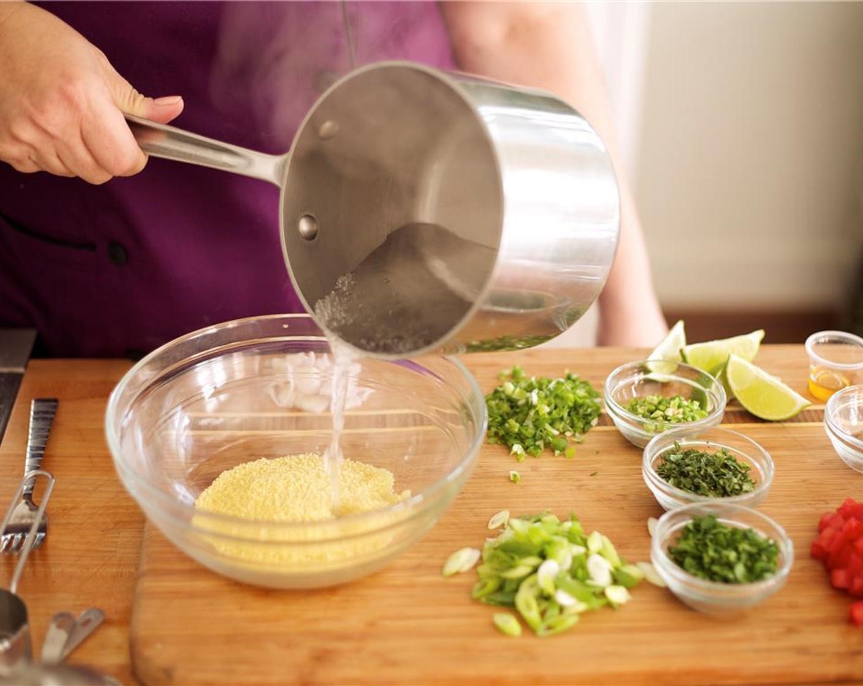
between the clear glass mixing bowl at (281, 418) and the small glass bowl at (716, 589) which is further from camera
the clear glass mixing bowl
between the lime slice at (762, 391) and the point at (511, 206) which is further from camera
the lime slice at (762, 391)
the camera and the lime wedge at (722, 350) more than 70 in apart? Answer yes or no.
no
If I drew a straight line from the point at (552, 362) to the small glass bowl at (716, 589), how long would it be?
28.2 cm
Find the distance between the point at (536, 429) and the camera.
93.5 cm
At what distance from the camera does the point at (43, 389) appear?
99.0 cm
